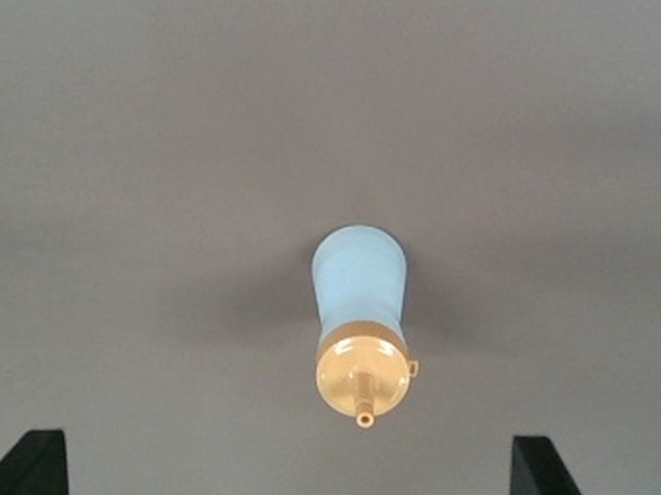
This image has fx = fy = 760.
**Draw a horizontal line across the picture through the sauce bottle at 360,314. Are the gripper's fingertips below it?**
Yes.

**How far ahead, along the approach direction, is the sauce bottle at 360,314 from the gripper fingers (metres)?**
Around 0.281 m forward.

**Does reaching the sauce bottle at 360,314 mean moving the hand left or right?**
Confirmed: right.

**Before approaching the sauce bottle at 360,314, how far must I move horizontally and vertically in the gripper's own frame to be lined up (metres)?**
The gripper should go 0.023 m right and 0.055 m down.

